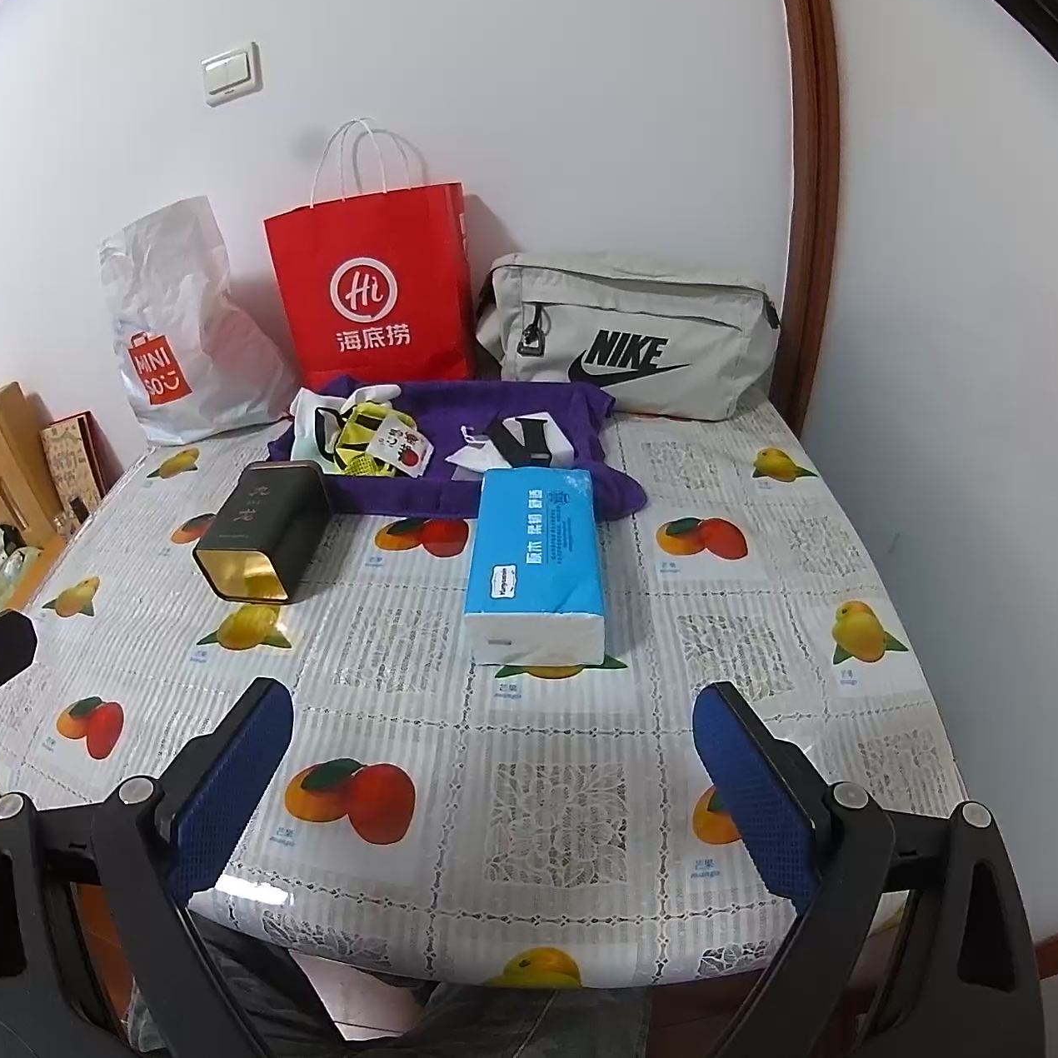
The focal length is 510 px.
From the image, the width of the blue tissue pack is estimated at 8 centimeters.
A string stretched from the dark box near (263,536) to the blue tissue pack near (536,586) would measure 21 centimeters.
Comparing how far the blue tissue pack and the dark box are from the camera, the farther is the dark box.
